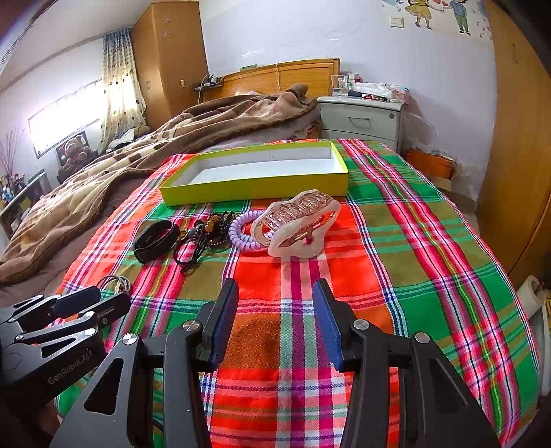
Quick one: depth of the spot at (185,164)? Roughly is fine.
37 cm

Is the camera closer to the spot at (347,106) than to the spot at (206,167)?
No

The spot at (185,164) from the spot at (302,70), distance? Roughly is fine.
129 cm

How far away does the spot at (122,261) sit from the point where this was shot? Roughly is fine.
22 cm

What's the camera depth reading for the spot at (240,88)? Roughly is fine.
152 cm

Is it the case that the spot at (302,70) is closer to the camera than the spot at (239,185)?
No

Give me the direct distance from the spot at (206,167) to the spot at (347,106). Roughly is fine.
75 cm

